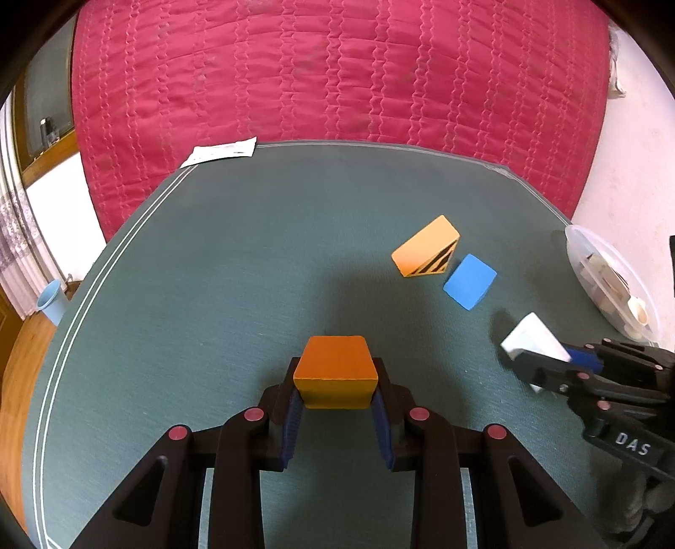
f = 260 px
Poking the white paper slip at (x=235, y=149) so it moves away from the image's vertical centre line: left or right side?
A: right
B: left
A

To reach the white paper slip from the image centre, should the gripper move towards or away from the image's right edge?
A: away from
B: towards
A

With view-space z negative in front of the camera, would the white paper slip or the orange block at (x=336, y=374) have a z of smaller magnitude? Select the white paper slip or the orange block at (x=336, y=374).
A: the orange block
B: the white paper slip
A

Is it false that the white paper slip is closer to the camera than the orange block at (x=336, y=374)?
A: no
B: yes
B

